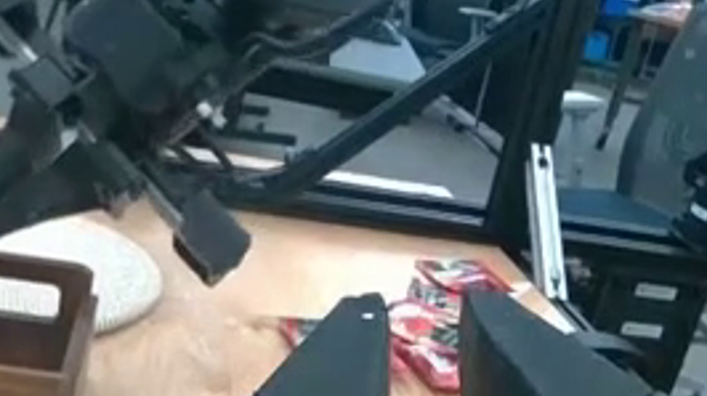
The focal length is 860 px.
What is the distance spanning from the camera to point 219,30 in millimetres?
388

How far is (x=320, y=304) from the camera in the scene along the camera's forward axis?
614 mm

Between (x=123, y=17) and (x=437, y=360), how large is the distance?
12.54 inches

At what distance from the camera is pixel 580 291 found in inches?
33.68

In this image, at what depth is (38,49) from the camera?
38.8 cm

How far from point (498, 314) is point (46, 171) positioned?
31.7 cm

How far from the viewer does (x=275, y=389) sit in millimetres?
78

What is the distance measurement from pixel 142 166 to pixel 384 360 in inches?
12.56

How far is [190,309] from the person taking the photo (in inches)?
22.04

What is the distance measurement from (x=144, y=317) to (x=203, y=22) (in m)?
0.228

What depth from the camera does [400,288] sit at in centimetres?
67.2

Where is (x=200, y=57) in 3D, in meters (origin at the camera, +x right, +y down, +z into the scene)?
(-0.068, -0.063, 0.379)

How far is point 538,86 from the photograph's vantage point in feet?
2.623

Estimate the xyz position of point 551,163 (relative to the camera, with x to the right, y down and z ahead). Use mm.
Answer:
(185, -33, 810)

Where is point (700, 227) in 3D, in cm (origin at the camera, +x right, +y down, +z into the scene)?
(36.0, 3.0, 90.1)

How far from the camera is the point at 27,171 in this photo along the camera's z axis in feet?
1.222
